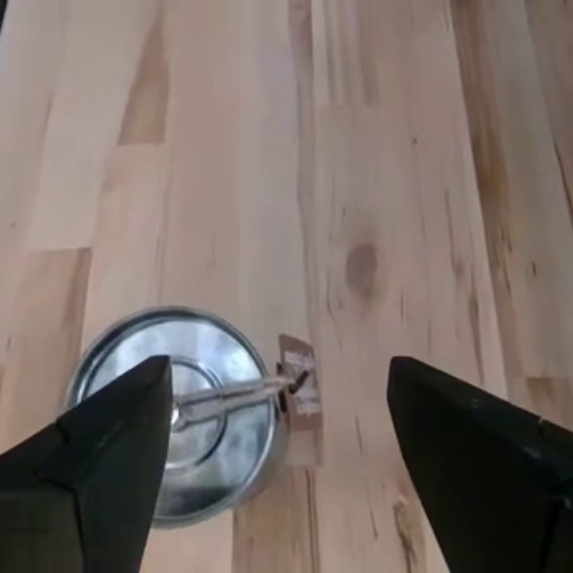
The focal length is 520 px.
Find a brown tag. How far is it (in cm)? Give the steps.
Pixel: (296, 349)
Edges: (296, 339), (306, 429)
Span in pixels = √((306 - 296)² + (429 - 339)²) = 91 px
Physical span ≈ 4.6 cm
Distance from the camera = focal length × physical span / span in pixels = 520 × 4.6 / 91 = 26.3 cm
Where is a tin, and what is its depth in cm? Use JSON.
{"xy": [225, 452], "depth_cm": 17.1}
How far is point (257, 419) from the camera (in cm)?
17.4
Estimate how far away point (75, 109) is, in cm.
34.5
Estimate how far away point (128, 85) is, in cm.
34.6
